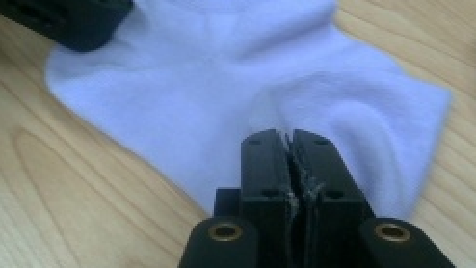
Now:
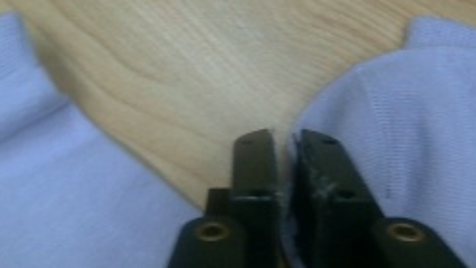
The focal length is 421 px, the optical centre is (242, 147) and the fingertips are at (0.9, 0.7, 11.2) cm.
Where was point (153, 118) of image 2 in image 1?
[382, 29]
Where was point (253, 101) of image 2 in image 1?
[456, 24]
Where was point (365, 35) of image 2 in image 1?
out of view
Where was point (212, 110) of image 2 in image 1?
[426, 27]
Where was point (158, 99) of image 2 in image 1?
[384, 18]
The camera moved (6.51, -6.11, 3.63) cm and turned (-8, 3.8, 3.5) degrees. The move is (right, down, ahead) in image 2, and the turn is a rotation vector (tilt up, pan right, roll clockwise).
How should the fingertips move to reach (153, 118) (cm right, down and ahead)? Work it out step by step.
Match in image 1: (382, 29)
Lens distortion: small
Without the rotation = (382, 29) rotated by (8, -3.8, -3.5) degrees = (349, -42)
Parallax in x = 349 − 153 = 196 px
Pixels from centre = 349 − 242 = 107 px
Depth = (focal length × move right − pixels from centre × move ahead) ÷ parallax = (421 × 6.51 − 107 × 3.63) ÷ 196 = (2740.71 − 388.41) ÷ 196 = 2352.3 ÷ 196 = 12.0 cm
Right of the camera = (x − centre x) × depth ÷ focal length = (153 − 242) × 12.0 ÷ 421 = -2.5 cm
Down from the camera = (y − centre y) × depth ÷ focal length = (118 − 147) × 12.0 ÷ 421 = -0.8 cm
From the fingertips = (right, down, depth) − fingertips = (-2.5, -0.8, 12.0) − (0.9, 0.7, 11.2) = (-3.4, -1.5, 0.8) cm
Between the fingers? maybe
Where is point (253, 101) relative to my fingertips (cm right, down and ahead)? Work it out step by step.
Match in image 1: (456, 24)
Lens distortion: small
Without the rotation = (456, 24) rotated by (8, -3.8, -3.5) degrees = (423, -51)
Parallax in x = 423 − 253 = 170 px
Pixels from centre = 423 − 242 = 181 px
Depth = (focal length × move right − pixels from centre × move ahead) ÷ parallax = (421 × 6.51 − 181 × 3.63) ÷ 170 = (2740.71 − 657.03) ÷ 170 = 2083.68 ÷ 170 = 12.3 cm
Right of the camera = (x − centre x) × depth ÷ focal length = (253 − 242) × 12.3 ÷ 421 = 0.3 cm
Down from the camera = (y − centre y) × depth ÷ focal length = (101 − 147) × 12.3 ÷ 421 = -1.3 cm
From the fingertips = (right, down, depth) − fingertips = (0.3, -1.3, 12.3) − (0.9, 0.7, 11.2) = (-0.6, -2.0, 1.1) cm
Between the fingers? no
